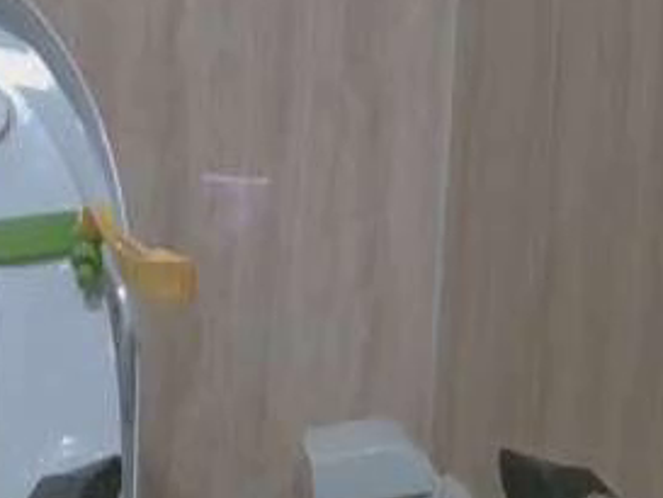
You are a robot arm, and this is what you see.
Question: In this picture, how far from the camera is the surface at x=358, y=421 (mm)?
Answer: 801

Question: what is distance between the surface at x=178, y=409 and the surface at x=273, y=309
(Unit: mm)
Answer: 121

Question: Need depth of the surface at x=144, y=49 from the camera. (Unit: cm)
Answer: 80.5

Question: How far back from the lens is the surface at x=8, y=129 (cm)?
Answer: 52.5

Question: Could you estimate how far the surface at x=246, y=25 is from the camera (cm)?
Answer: 82.0

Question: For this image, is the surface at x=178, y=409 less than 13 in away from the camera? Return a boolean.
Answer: false

